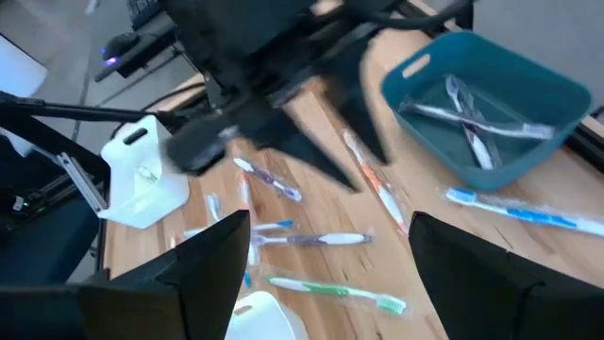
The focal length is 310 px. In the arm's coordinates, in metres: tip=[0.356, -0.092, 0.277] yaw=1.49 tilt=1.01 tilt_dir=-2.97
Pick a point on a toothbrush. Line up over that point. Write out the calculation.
Toothbrush: at (389, 303)
Going straight down, the gripper lands at: (412, 329)
Offset right in the picture ≈ -0.020 m
Offset up in the picture ≈ 0.026 m
Picture right, in the arm's axes = (cos(yaw), sin(yaw)) = (cos(1.49), sin(1.49)) = (0.081, 0.997)
Picture up, in the arm's axes = (-sin(yaw), cos(yaw)) = (-0.997, 0.081)
Move = offset right · picture right + offset up · picture up = -0.020 · (0.081, 0.997) + 0.026 · (-0.997, 0.081) = (-0.028, -0.018) m
Target = tip + move = (0.356, -0.092) + (-0.028, -0.018) = (0.328, -0.110) m
Length of the move = √((-0.028)² + (-0.018)²) = 0.033 m
Lined up to begin with (within 0.02 m)? 0.033 ≥ 0.02, so no
